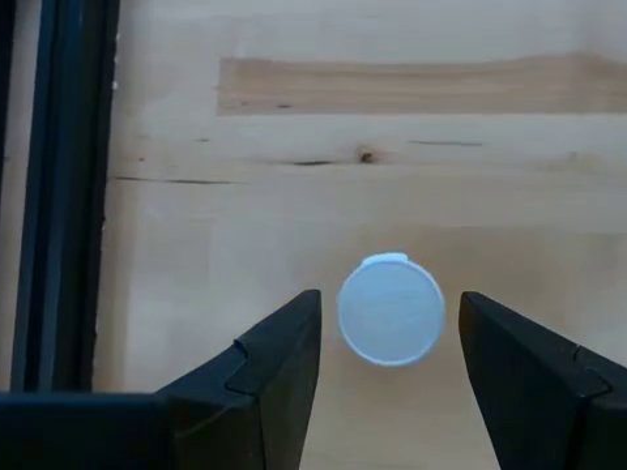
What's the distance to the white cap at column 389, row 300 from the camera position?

4.2 inches

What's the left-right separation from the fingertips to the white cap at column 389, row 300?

0.1 inches to the left

